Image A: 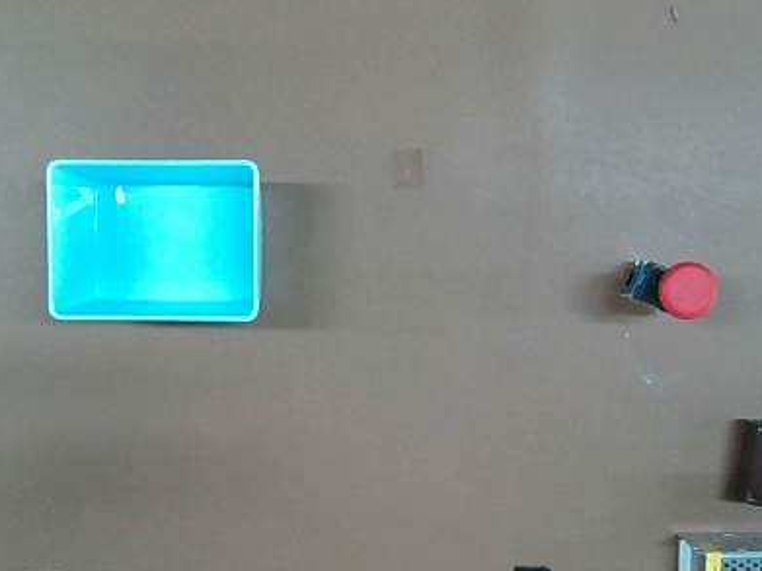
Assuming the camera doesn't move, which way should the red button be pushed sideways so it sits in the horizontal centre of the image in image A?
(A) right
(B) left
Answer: B
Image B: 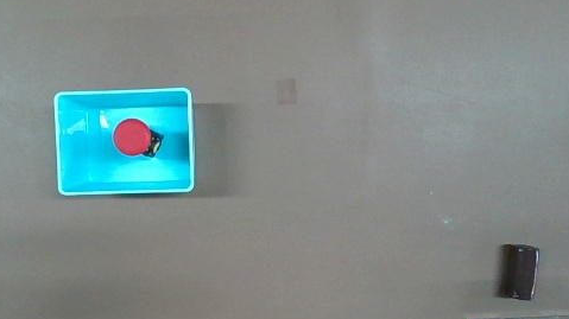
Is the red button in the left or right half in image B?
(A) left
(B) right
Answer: A
